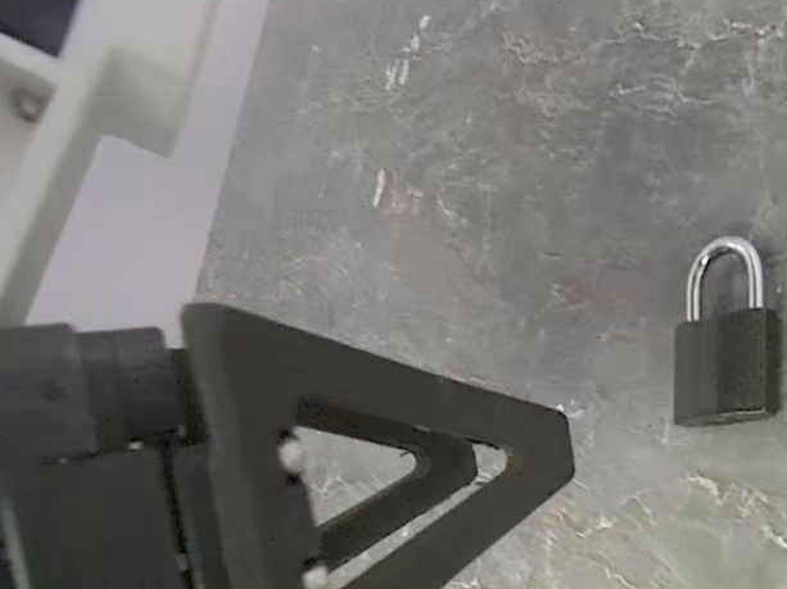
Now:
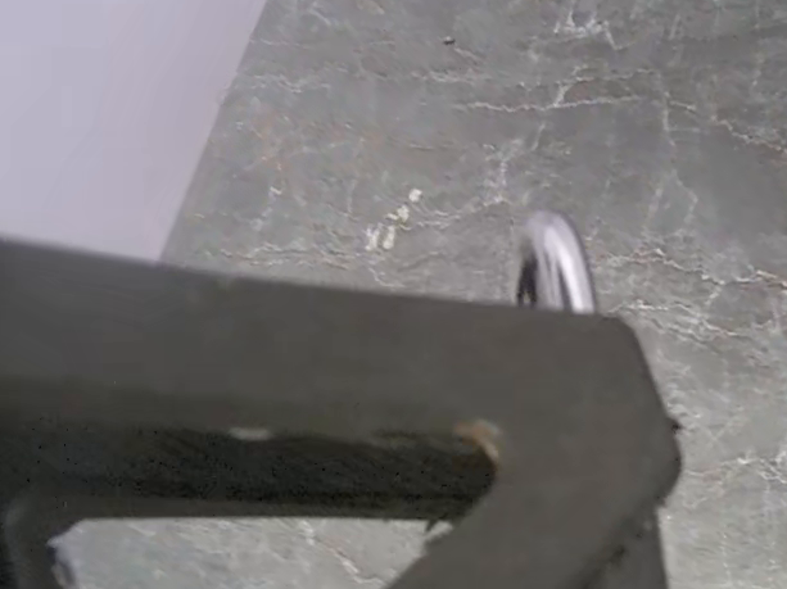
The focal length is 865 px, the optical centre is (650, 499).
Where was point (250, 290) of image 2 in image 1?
moved
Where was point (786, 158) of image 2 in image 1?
out of view
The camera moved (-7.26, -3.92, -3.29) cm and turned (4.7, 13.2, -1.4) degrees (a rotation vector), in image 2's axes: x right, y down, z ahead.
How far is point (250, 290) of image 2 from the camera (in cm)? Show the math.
Match in image 1: it moved, so can't triangulate
Estimated depth ≈ 6.5 cm
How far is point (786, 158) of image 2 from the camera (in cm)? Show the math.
Match in image 1: out of view, so can't triangulate
Estimated depth ≈ 31.1 cm
